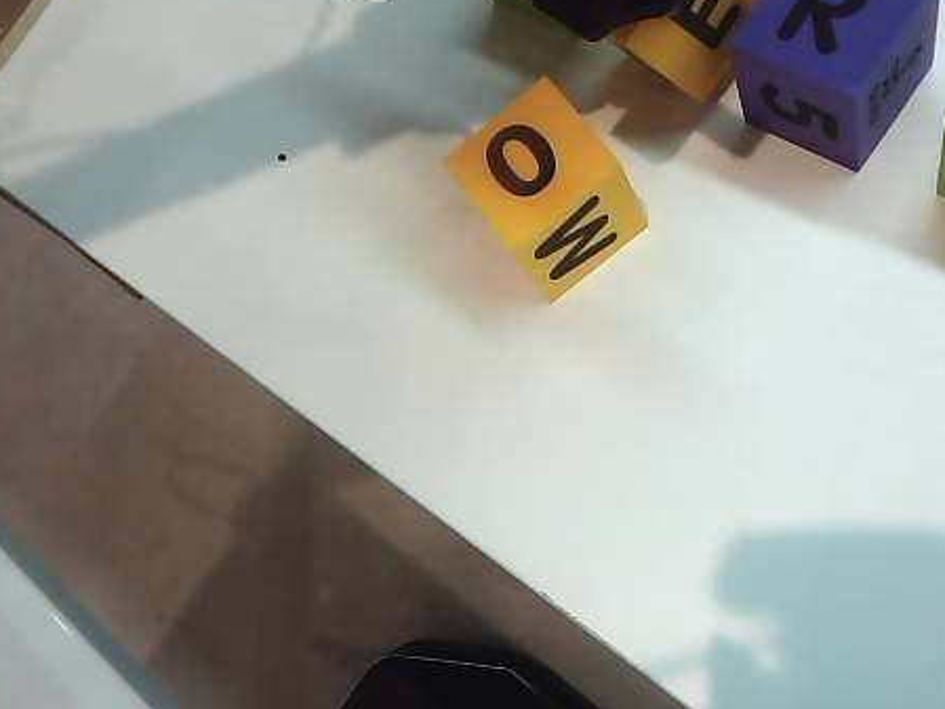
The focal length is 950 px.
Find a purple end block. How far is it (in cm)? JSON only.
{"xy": [836, 43], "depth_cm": 32.2}
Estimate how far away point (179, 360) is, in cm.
145.4
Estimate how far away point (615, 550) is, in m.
0.359
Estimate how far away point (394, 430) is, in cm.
40.1
